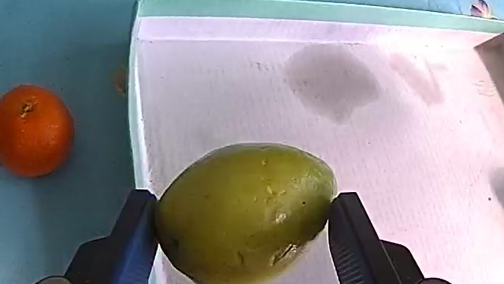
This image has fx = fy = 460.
From the image, the width of the green mango at (240,213) is estimated at 44 mm.
From where the picture was taken, the green mango at (240,213) is about 105 mm away.
